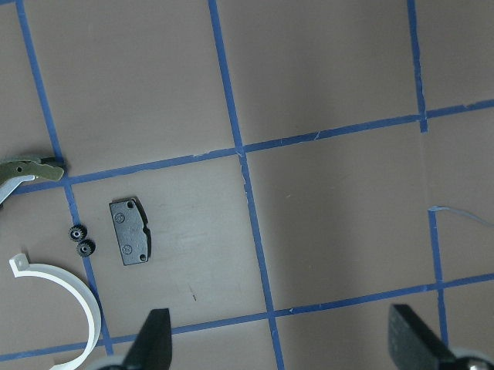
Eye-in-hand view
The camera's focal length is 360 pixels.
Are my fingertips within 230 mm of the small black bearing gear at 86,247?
Nope
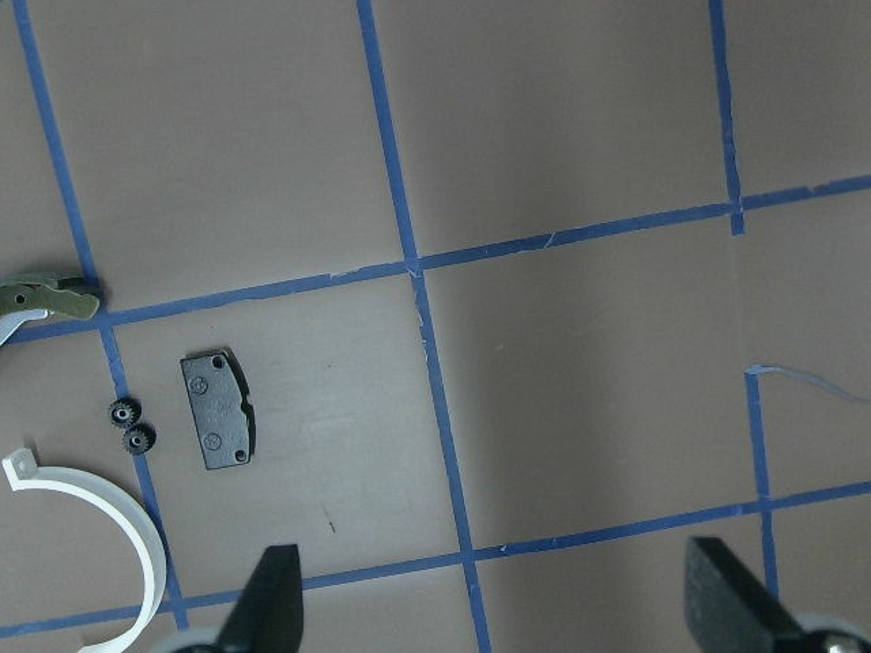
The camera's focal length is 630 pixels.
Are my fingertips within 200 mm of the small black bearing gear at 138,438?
Nope
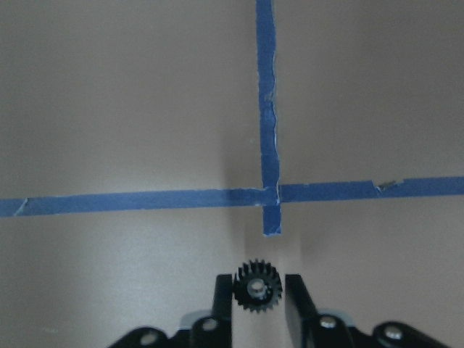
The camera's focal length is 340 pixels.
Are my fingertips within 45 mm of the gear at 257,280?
Yep
